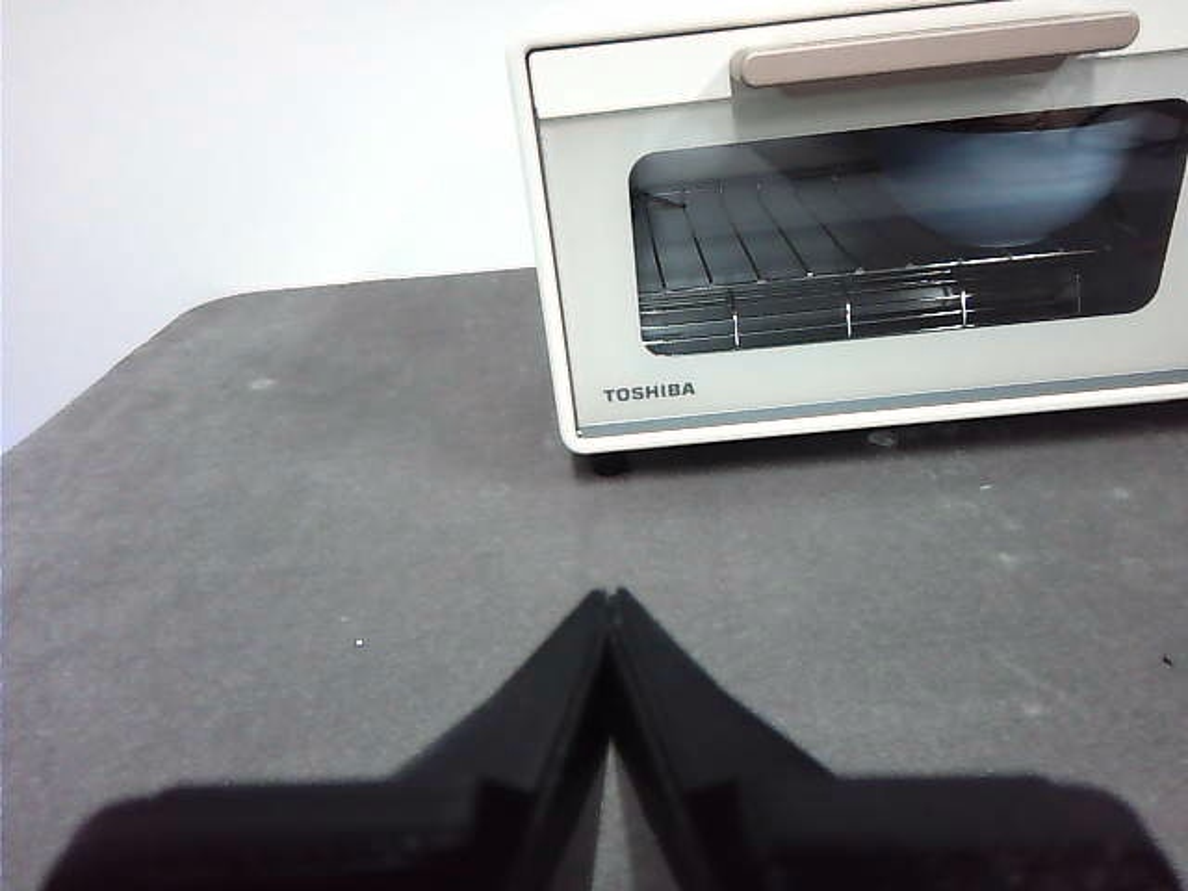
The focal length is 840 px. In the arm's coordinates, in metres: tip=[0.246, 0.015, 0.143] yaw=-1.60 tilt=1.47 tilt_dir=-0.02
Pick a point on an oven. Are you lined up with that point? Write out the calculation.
Oven: pixel (613, 77)
Going straight down, the gripper lands: below the image
Gap right in the image ≈ 0.008 m
Gap up in the image ≈ 0.248 m
Image right, in the arm's axes = (cos(yaw), sin(yaw)) = (cos(-1.60), sin(-1.60)) = (-0.029, -1.000)
Image up, in the arm's axes = (-sin(yaw), cos(yaw)) = (1.000, -0.029)
Move = gap right × image right + gap up × image up = 0.008 × (-0.029, -1.000) + 0.248 × (1.000, -0.029) = (0.248, -0.015) m
New position = tip + move = (0.246, 0.015) + (0.248, -0.015) = (0.494, 0.000) m
Distance to move = √(0.248² + (-0.015)²) = 0.248 m
Lined up (within 0.02 m)? 0.248 ≥ 0.02, so no
